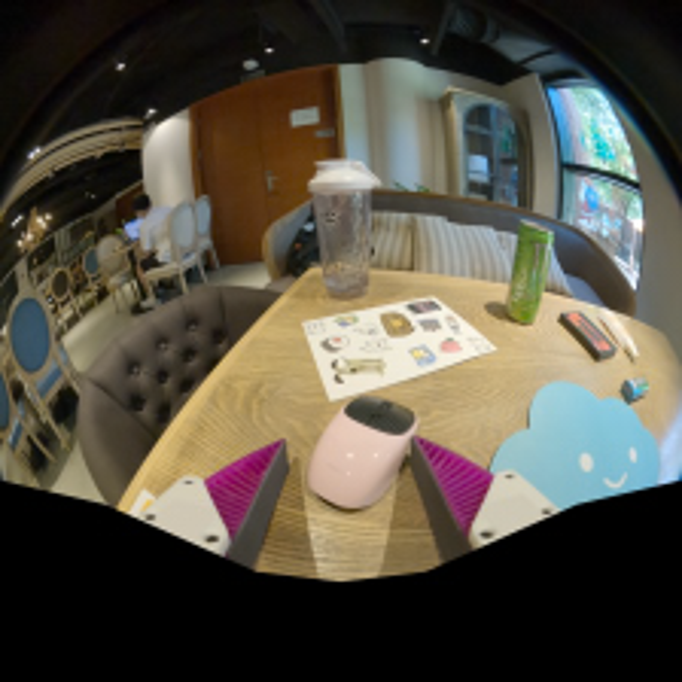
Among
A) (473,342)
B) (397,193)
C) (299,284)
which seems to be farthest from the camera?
(397,193)

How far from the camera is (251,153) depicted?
2.423 meters

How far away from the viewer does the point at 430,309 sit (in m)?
0.382

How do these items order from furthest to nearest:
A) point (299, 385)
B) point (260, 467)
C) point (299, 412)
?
1. point (299, 385)
2. point (299, 412)
3. point (260, 467)

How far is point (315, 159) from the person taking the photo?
245.1cm

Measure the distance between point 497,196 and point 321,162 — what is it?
2.493 m

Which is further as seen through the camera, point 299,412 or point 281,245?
point 281,245

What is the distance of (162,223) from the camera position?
1859mm

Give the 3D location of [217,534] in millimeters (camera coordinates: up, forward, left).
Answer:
(-64, 62, 41)

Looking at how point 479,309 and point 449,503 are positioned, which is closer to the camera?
point 449,503

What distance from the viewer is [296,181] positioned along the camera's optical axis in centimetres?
260.8

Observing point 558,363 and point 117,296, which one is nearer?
point 558,363

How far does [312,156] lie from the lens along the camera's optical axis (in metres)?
2.432

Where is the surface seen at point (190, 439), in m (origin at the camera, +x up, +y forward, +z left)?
(-0.097, 0.216, 0.148)

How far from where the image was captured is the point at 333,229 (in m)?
0.362

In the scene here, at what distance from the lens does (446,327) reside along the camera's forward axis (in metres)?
0.342

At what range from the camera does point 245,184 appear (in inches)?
104.17

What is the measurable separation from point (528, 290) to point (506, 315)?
6.0cm

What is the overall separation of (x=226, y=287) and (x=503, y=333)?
2.149 ft

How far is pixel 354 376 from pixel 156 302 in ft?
9.287

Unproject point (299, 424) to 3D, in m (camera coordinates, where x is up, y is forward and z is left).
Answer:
(-0.076, 0.232, 0.038)

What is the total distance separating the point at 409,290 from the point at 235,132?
332.9 cm

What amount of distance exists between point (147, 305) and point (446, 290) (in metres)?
2.995
